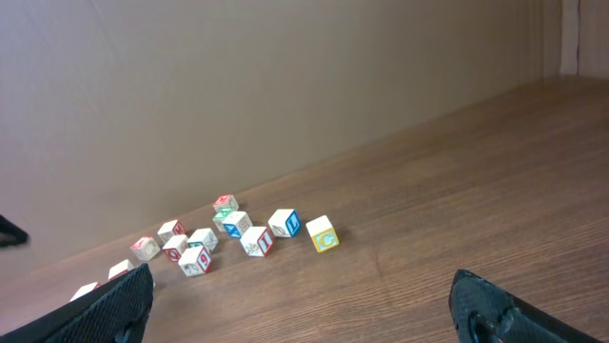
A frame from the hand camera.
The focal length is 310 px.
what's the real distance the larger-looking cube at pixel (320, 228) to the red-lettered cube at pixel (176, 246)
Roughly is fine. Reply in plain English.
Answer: My estimate is 246 mm.
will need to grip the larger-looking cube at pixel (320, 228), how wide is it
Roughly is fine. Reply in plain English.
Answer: Looks like 30 mm.
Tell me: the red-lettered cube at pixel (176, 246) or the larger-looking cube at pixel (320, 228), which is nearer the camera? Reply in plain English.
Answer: It's the larger-looking cube.
